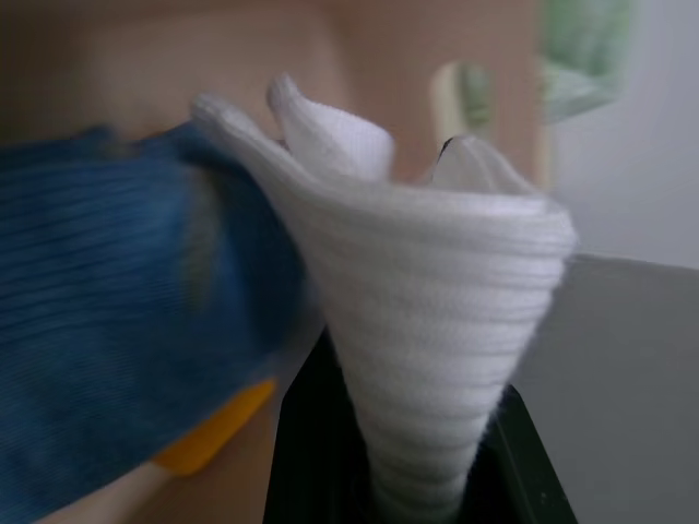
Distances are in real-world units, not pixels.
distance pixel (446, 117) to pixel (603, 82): 23.3 centimeters
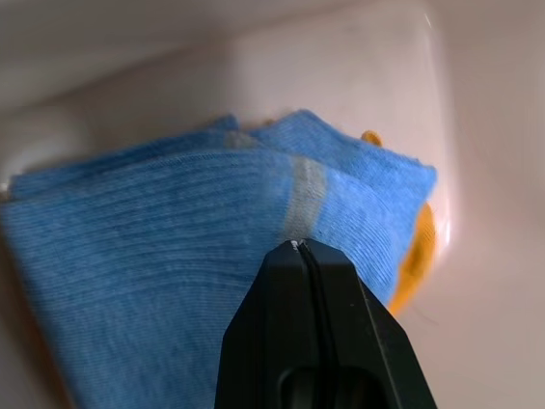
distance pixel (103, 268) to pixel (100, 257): 0.3 centimeters
